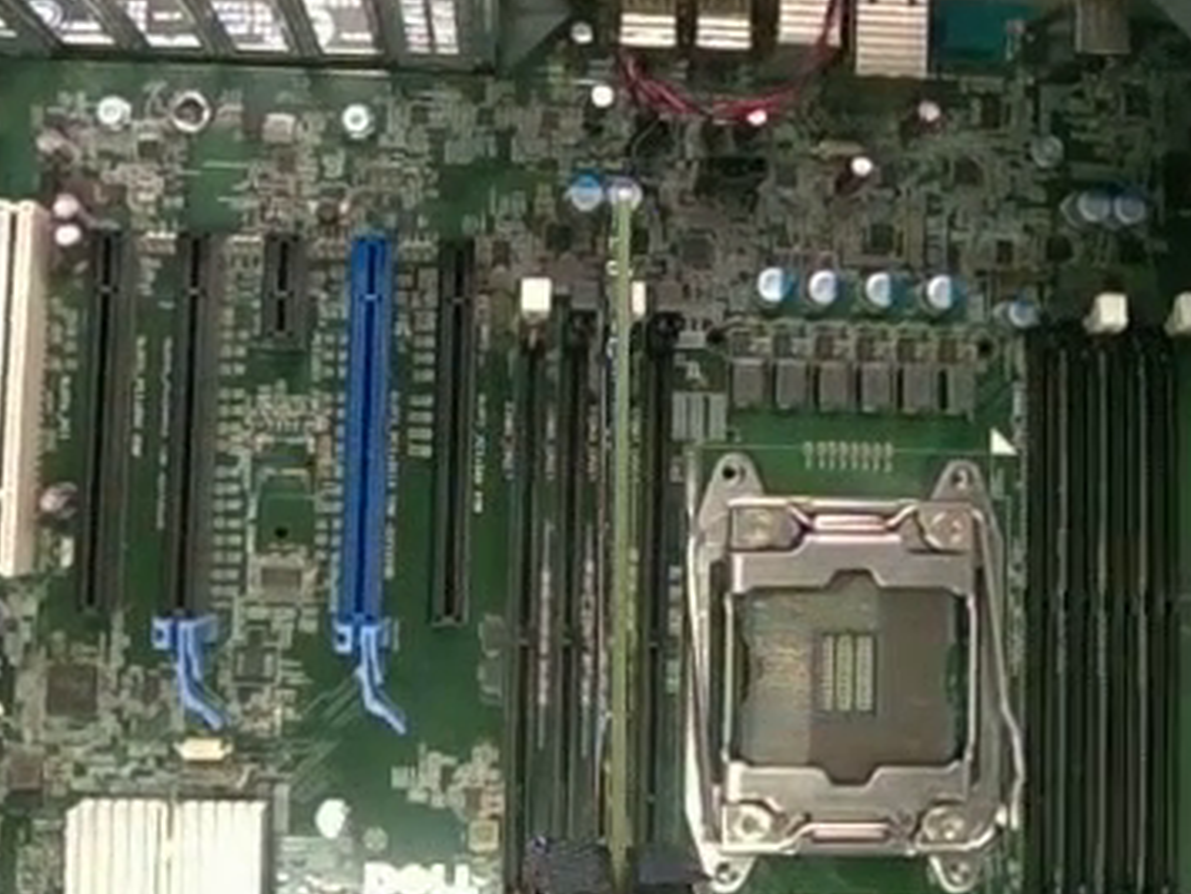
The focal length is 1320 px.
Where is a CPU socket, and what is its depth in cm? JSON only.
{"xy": [854, 728], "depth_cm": 31.2}
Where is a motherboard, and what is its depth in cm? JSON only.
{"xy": [423, 477], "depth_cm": 31.4}
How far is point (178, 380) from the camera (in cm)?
30.8
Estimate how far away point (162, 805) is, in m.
0.30
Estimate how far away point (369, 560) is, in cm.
30.8
